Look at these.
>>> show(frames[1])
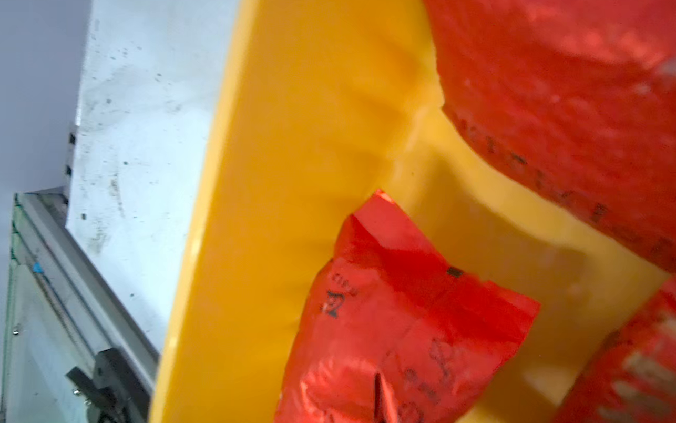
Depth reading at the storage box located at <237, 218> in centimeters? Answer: 9.8
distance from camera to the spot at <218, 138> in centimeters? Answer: 8.8
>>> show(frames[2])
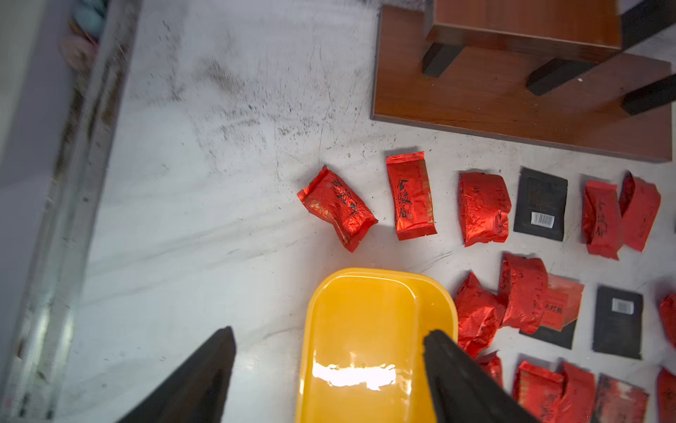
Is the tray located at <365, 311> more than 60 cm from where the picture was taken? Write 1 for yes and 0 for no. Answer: 0
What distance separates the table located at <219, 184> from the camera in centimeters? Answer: 30.5
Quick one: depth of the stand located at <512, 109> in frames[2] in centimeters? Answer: 33.8
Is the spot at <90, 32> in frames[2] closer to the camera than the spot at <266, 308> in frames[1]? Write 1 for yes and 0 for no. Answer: 0
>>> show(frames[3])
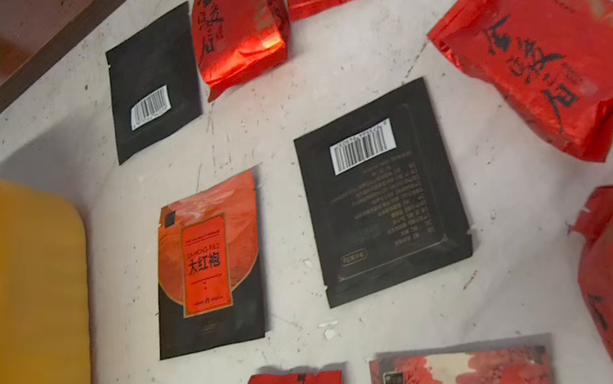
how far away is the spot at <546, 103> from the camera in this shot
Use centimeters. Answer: 15.1
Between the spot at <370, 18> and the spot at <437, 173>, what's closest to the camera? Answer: spot at <437, 173>
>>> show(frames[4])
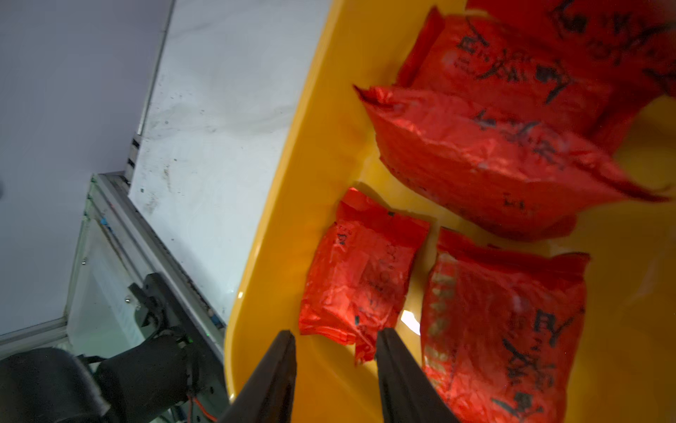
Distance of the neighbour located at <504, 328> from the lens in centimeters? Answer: 9.8
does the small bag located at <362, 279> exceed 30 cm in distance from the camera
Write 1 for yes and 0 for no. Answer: 0
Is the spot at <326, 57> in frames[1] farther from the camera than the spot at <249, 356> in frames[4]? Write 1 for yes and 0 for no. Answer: 0
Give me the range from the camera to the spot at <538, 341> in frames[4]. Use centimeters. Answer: 9.2
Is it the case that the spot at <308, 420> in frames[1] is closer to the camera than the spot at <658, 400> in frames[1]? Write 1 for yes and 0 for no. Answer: 0
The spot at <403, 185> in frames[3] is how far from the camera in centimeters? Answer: 20.2
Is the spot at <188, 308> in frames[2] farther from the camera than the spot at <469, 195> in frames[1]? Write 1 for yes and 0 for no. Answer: 1
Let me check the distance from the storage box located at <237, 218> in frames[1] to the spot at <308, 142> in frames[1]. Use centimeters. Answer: 2.7
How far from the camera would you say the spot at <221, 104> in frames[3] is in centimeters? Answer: 29.2
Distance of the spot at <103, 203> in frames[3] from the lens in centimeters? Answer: 33.9
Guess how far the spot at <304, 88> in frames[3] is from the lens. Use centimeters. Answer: 25.5
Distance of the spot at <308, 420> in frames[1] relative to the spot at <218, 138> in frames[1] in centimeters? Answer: 6.5
